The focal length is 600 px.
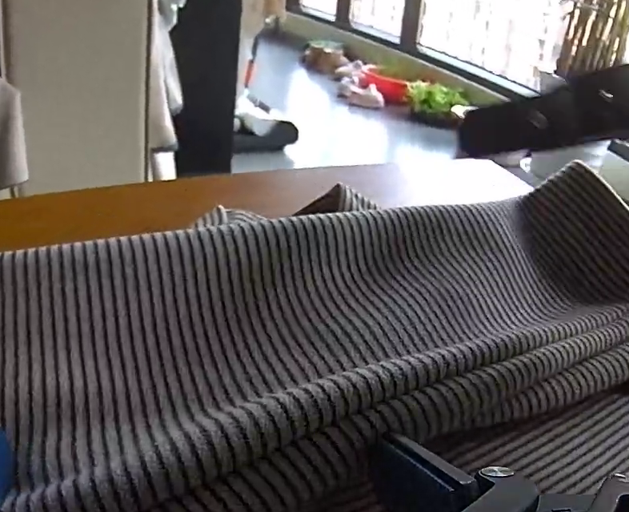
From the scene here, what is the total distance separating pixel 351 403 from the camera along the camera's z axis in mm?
146

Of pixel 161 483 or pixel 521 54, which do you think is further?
pixel 521 54

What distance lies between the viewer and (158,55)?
3.335 feet

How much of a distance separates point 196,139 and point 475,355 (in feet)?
4.95

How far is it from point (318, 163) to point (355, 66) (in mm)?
1358

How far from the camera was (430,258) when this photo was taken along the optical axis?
0.676ft

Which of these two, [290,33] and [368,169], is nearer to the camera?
[368,169]

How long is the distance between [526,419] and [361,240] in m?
0.08

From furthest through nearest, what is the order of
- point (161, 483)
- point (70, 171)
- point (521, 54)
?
point (521, 54) → point (70, 171) → point (161, 483)

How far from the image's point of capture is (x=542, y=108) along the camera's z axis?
0.17 meters

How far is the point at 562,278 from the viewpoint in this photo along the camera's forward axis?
0.22 m

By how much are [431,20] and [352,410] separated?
10.449 feet

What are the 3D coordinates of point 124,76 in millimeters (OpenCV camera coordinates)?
(-294, -291, 892)

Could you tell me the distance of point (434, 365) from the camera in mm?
161

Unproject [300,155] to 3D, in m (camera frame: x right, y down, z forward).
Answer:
(-0.042, -0.336, 2.002)

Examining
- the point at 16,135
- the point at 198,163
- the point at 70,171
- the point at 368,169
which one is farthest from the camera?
the point at 198,163

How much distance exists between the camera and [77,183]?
0.93 m

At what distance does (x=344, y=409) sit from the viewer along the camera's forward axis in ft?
0.47

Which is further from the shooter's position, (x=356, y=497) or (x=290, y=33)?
(x=290, y=33)

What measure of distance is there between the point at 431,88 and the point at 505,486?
2727 millimetres

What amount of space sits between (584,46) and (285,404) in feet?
6.70

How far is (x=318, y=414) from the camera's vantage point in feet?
0.47

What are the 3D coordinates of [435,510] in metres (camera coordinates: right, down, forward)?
(0.026, 0.049, 0.109)
